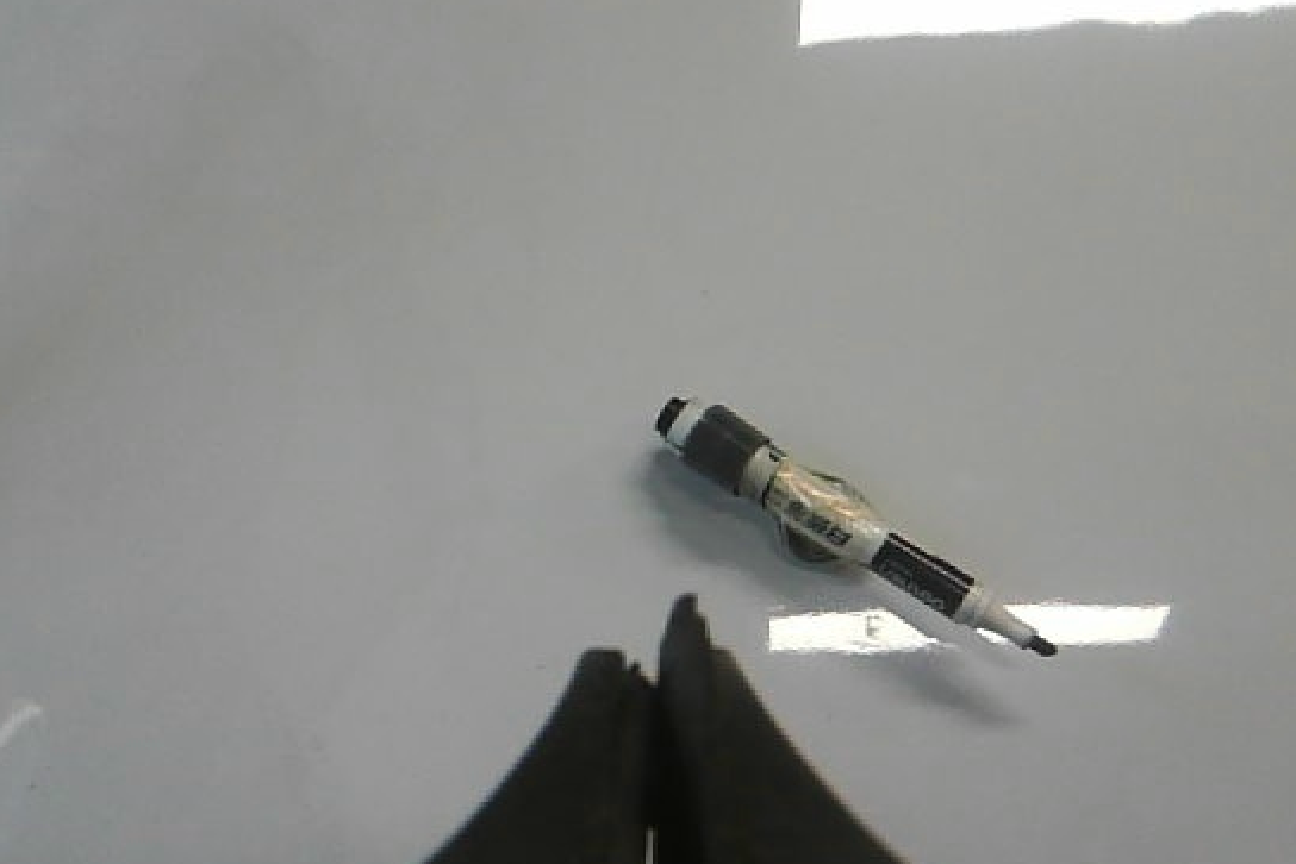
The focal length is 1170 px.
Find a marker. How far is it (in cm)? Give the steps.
Location: (820, 512)
Edge pixels: (661, 413), (1038, 653)
Size in pixels = sqrt((1038 - 661)^2 + (653 - 413)^2) = 447 px
True size: about 13.6 cm
Distance from the camera = focal length * true size / size in pixels = 1170 * 13.6 / 447 = 35.6 cm
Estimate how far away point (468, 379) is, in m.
0.396
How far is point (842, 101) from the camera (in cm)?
41.6
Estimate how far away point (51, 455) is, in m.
0.393
